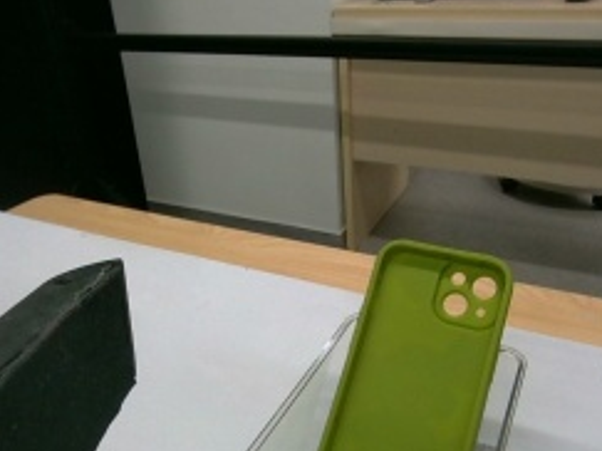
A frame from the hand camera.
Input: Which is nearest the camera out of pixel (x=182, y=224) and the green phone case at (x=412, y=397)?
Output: The green phone case at (x=412, y=397)
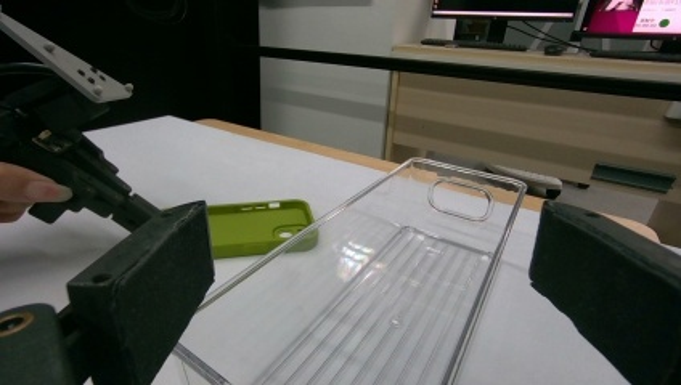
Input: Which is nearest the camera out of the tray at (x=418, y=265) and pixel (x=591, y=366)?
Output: Pixel (x=591, y=366)
